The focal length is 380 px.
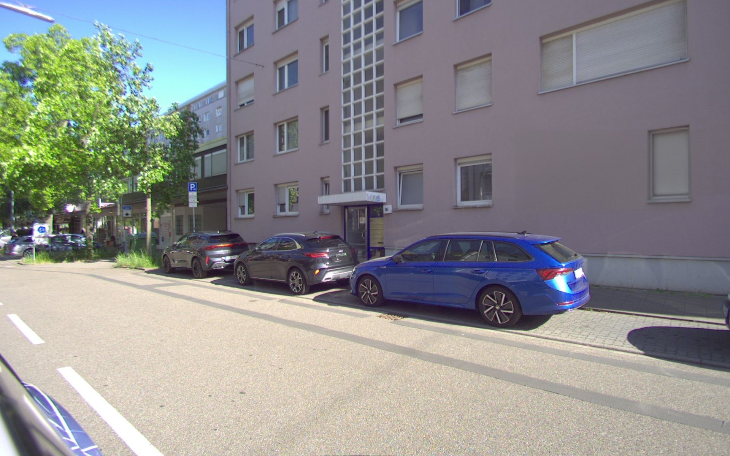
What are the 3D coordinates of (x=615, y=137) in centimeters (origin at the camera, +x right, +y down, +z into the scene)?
(593, -201, 878)

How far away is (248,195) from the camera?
19.3 metres

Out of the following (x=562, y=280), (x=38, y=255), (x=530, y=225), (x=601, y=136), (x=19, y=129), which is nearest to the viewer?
(x=562, y=280)

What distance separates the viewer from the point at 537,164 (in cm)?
974

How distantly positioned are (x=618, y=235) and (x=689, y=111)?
2.78 meters

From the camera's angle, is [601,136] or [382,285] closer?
[382,285]

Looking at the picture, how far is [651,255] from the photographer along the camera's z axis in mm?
8198

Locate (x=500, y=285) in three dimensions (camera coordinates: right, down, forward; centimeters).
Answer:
(225, 91, 602)

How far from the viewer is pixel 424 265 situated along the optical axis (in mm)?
6834

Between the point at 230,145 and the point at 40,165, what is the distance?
30.6ft

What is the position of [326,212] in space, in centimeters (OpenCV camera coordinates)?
(-131, -57, 1528)

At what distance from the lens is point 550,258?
18.7 ft

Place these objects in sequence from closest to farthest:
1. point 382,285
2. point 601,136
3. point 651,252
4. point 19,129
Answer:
point 382,285 → point 651,252 → point 601,136 → point 19,129

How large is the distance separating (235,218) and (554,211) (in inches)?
601

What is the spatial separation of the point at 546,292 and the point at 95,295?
10466mm

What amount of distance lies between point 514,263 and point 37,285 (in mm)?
13679

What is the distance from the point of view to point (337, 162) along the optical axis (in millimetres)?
14592

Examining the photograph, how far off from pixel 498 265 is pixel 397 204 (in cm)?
699

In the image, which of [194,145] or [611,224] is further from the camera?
[194,145]

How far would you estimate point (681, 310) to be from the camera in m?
6.48

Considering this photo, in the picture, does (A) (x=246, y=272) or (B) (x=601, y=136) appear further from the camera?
(A) (x=246, y=272)

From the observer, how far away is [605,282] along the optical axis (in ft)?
28.8

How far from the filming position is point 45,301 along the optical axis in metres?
8.63
